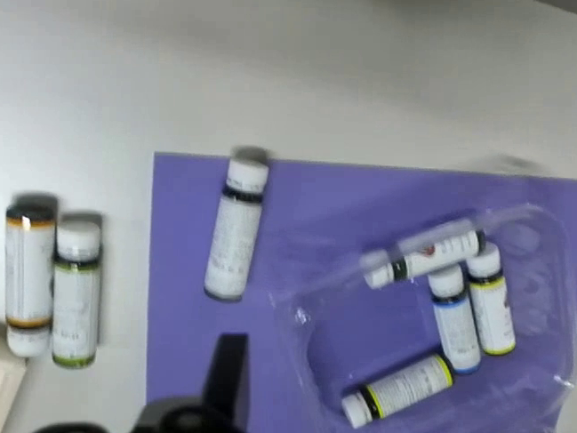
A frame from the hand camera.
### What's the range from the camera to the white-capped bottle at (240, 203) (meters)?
0.366 m

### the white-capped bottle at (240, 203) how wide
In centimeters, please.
2.4 cm

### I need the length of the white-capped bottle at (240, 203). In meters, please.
0.092 m

